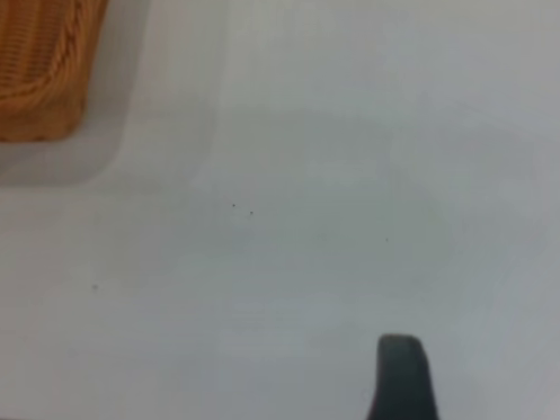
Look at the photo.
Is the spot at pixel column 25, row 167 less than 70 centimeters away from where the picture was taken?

yes

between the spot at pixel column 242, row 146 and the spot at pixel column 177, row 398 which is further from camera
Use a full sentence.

Given the spot at pixel column 242, row 146 and the spot at pixel column 177, row 398, the farther one from the lens is the spot at pixel column 242, row 146.

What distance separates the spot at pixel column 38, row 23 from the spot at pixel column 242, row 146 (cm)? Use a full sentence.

The spot at pixel column 38, row 23 and the spot at pixel column 242, row 146 sit about 18.3 centimeters from each other.

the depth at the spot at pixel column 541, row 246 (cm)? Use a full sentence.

Looking through the camera, the spot at pixel column 541, row 246 is about 45.2 centimeters away.

